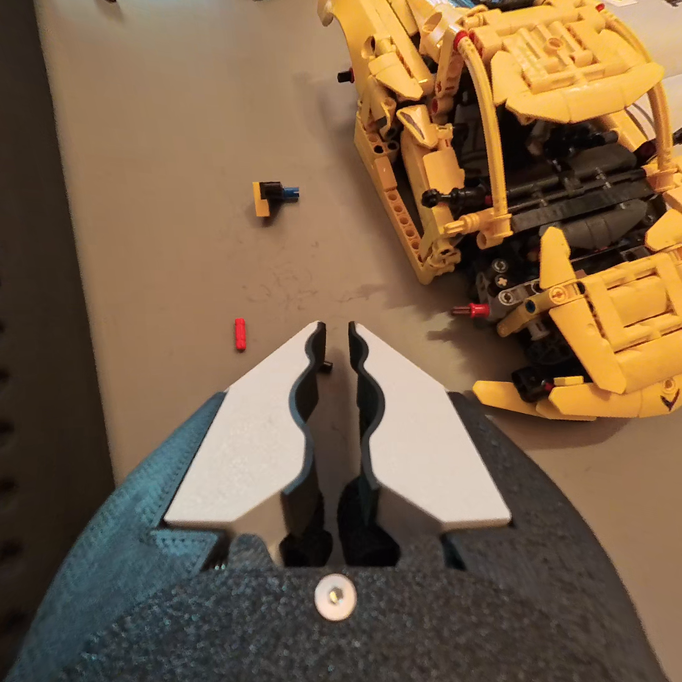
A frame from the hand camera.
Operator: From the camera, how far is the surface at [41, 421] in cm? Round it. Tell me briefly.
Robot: Looking through the camera, the surface at [41, 421] is about 13 cm away.
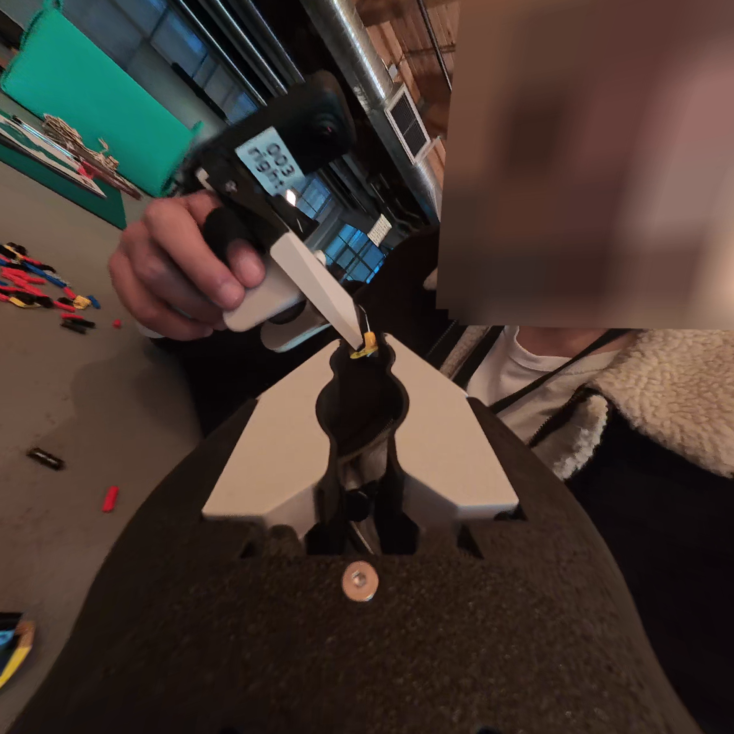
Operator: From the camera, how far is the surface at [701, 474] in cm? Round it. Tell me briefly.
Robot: Looking through the camera, the surface at [701, 474] is about 19 cm away.
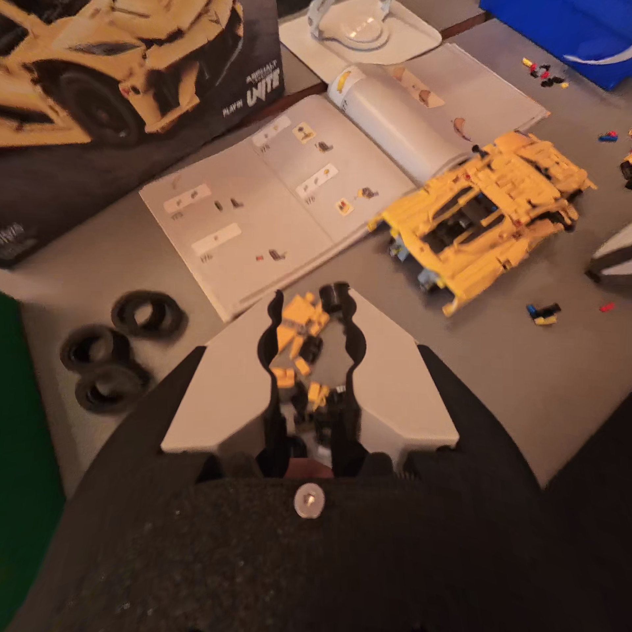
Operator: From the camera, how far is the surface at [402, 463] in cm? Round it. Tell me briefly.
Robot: Looking through the camera, the surface at [402, 463] is about 6 cm away.
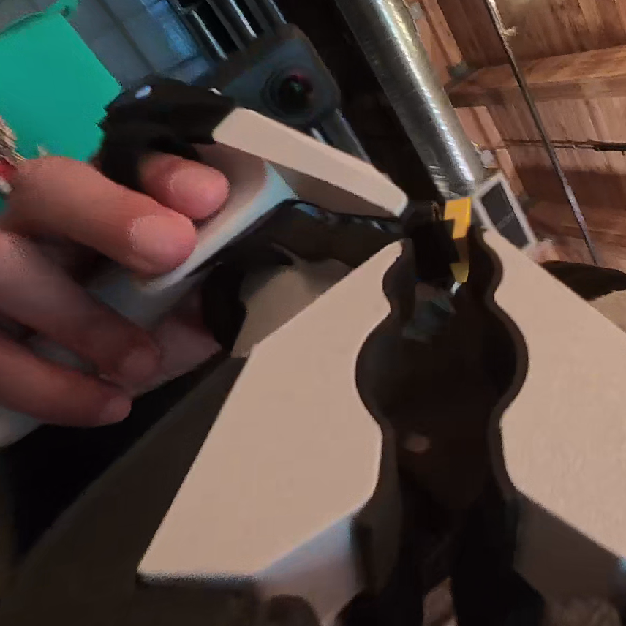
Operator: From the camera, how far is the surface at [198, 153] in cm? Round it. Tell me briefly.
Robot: Looking through the camera, the surface at [198, 153] is about 19 cm away.
